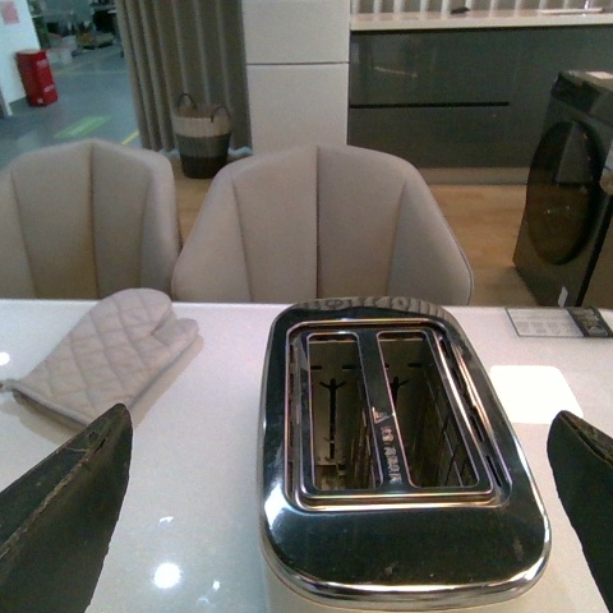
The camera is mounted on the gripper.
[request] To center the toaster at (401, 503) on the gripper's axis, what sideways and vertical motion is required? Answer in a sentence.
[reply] Shift 4.5 centimetres to the right and 14.4 centimetres down.
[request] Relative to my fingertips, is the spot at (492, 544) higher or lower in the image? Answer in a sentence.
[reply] In the image, the spot at (492, 544) appears lower than the fingertips.
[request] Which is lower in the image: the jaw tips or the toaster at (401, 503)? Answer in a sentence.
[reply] In the image, the toaster at (401, 503) appears lower than the jaw tips.
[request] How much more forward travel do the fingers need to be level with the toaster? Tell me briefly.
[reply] 9.9 centimetres.
